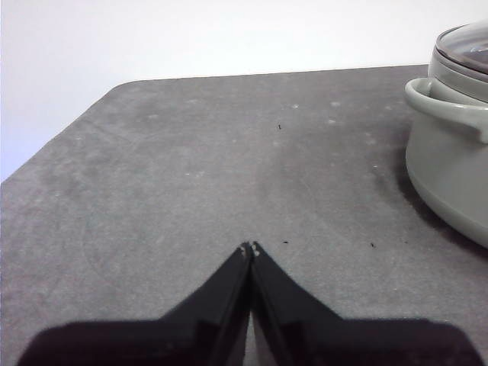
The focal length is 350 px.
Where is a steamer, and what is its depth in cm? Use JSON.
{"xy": [451, 145], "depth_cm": 25.9}
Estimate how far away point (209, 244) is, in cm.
31.4
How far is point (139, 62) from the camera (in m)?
0.756
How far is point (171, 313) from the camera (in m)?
0.083
